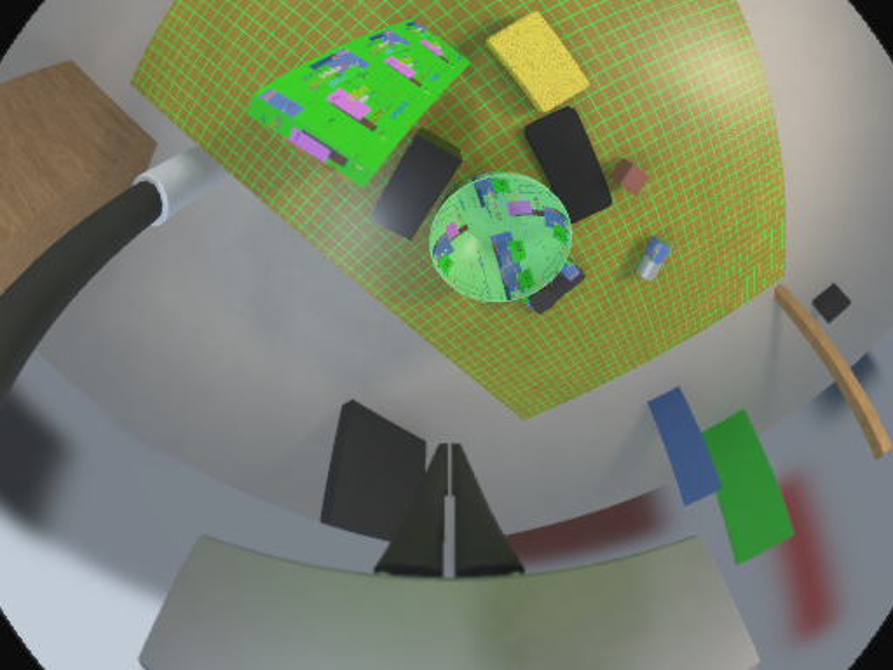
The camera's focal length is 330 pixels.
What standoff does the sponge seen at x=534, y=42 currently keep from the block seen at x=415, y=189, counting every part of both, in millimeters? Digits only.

99

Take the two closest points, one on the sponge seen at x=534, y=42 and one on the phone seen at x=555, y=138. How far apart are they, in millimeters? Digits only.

9

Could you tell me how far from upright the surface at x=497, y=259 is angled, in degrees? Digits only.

50

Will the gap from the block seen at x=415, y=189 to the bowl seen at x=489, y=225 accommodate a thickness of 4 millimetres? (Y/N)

Y

